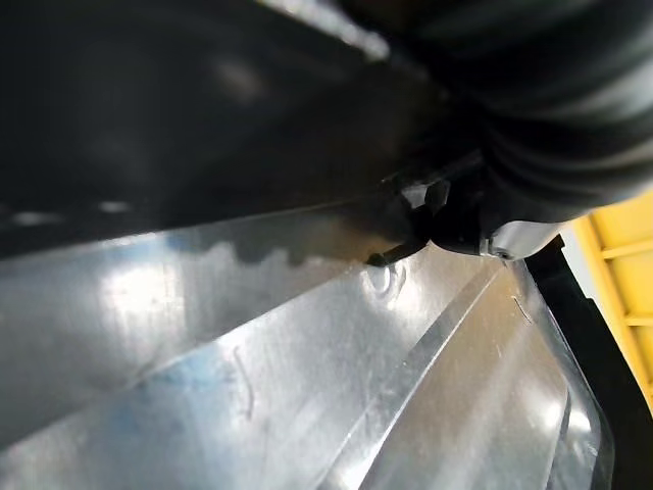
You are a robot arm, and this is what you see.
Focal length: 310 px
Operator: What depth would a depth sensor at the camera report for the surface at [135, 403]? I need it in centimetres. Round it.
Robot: 5
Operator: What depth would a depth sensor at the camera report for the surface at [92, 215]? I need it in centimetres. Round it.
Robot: 5
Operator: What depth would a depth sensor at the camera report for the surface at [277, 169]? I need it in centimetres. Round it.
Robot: 6
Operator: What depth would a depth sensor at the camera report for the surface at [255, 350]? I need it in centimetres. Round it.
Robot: 6
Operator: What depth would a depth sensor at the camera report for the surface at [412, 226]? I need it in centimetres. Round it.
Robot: 11
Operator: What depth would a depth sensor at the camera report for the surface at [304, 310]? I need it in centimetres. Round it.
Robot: 7
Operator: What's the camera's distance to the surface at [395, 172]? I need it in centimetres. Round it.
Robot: 8
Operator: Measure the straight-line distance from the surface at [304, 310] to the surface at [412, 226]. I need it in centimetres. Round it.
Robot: 6
